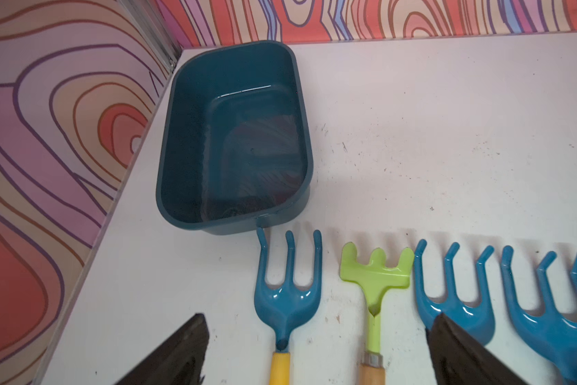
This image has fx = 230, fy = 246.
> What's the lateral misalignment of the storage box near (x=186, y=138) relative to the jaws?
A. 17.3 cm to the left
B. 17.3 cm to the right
A
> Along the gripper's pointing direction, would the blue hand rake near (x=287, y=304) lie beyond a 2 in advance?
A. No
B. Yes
B
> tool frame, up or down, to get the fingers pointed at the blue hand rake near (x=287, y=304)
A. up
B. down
B
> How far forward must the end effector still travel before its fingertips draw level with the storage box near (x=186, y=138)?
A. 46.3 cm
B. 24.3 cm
B
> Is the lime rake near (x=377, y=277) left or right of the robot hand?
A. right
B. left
A
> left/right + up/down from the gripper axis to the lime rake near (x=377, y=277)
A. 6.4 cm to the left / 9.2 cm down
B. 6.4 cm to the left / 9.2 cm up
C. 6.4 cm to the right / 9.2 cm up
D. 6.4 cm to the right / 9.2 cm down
D
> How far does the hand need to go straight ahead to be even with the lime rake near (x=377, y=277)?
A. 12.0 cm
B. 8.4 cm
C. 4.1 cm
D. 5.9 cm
A
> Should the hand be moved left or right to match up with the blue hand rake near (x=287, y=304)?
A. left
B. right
A
